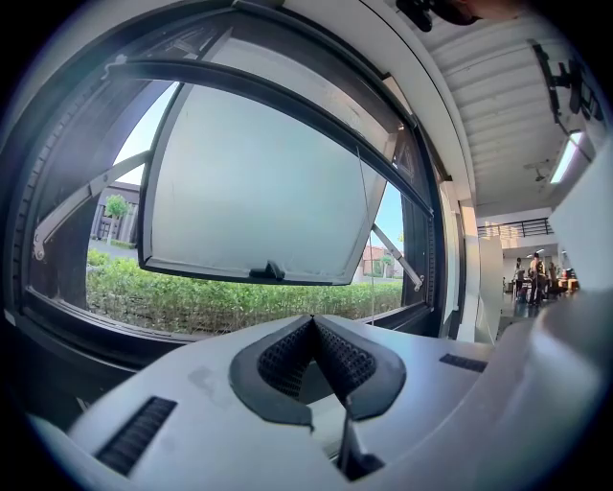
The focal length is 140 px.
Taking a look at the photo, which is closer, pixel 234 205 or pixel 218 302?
pixel 234 205

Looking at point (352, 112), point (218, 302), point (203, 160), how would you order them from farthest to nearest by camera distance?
point (218, 302) → point (352, 112) → point (203, 160)

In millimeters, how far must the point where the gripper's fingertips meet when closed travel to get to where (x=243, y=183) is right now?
408

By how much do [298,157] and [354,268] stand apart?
20.20 inches

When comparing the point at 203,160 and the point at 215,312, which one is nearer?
the point at 203,160

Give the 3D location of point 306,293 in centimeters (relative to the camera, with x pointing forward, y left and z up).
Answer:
(122.6, 2.5, -43.6)

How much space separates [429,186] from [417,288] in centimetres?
37.5

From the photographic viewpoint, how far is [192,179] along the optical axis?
309mm

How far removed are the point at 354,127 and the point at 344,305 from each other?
4.639 feet

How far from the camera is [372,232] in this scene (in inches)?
24.24

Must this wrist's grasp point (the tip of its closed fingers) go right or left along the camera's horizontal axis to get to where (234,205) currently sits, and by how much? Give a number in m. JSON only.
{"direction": "left", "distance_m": 0.228}

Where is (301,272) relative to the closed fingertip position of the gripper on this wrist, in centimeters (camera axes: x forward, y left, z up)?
(44.2, 4.1, -5.8)

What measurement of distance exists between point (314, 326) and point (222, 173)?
43.5cm

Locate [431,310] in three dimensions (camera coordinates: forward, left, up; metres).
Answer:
(0.349, -0.377, -0.206)

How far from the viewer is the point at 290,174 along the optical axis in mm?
440

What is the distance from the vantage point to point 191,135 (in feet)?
0.880

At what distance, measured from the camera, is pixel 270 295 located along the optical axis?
1.051 metres

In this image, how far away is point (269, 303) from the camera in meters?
1.024

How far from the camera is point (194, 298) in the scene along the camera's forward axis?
2.765 ft

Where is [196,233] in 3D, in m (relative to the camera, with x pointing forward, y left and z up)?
(0.351, 0.322, 0.030)

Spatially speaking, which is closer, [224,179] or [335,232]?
[224,179]

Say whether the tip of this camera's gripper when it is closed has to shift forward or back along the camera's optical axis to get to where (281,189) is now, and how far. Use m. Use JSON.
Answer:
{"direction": "forward", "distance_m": 0.331}

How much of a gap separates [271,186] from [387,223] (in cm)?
48.7

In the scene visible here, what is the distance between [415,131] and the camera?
18.80 inches

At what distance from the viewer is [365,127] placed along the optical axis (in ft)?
1.652

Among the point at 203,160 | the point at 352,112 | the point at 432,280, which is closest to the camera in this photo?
the point at 203,160

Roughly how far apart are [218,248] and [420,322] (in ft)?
2.020
